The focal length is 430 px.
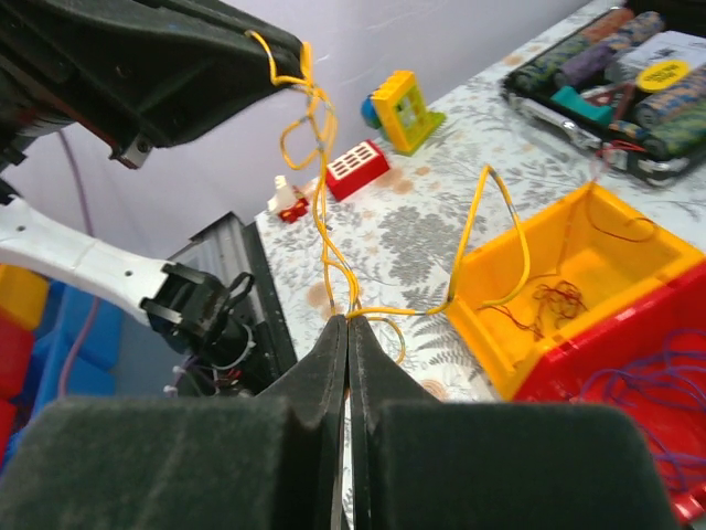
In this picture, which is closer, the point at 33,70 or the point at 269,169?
the point at 33,70

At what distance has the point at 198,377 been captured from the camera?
56.8 centimetres

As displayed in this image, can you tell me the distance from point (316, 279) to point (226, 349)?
151mm

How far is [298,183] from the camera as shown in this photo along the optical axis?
0.797 metres

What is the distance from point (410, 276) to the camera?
52.6cm

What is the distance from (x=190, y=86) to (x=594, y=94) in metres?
0.544

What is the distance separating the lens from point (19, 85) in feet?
0.657

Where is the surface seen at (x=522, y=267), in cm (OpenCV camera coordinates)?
(16.8, -0.2, 43.1)

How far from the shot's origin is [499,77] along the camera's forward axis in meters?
0.706

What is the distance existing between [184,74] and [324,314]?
1.301 feet

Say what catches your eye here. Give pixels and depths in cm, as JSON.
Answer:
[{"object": "yellow bin", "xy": [519, 342], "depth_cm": 41.2}]

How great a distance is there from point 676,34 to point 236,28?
2.040 feet

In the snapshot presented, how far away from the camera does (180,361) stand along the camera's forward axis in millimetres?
611

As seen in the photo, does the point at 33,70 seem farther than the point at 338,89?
No

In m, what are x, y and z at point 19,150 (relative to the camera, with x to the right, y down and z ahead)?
(-0.226, -0.081, 0.290)

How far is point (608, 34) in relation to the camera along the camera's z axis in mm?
585

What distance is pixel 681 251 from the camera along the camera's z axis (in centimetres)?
32.1
